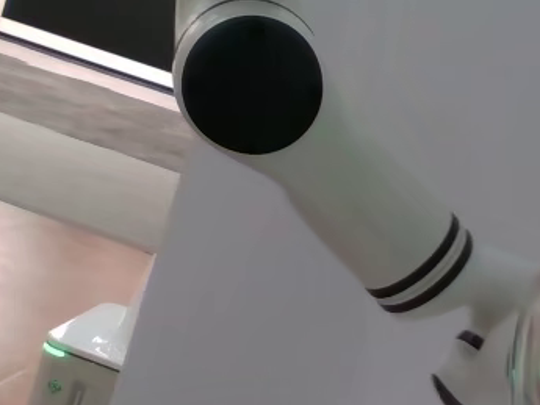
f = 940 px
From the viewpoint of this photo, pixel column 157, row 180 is 166.2 in away.
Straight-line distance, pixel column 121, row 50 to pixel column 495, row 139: 156.9 in.
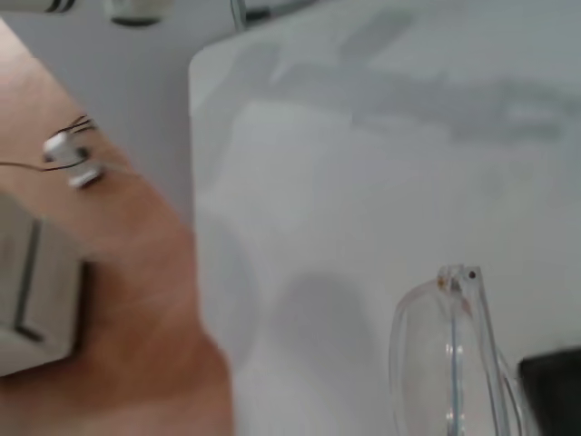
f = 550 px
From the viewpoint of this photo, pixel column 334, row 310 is 17.0 in away.
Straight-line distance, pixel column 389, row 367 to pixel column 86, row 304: 53.2 in.
